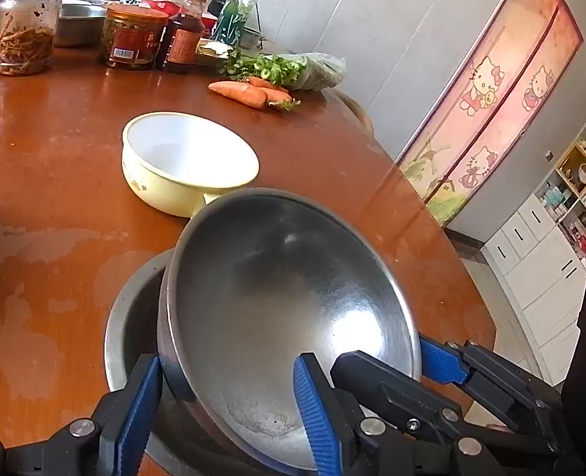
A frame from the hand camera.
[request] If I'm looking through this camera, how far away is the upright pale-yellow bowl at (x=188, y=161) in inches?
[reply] 11.7 inches.
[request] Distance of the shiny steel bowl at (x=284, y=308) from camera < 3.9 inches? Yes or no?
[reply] No.
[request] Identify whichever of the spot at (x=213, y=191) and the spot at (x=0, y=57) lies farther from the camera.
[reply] The spot at (x=0, y=57).
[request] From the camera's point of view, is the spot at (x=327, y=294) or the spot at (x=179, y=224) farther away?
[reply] The spot at (x=179, y=224).
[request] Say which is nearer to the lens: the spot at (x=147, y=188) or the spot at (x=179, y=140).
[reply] The spot at (x=147, y=188).
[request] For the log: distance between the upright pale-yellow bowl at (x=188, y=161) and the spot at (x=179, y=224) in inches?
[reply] 2.9 inches.
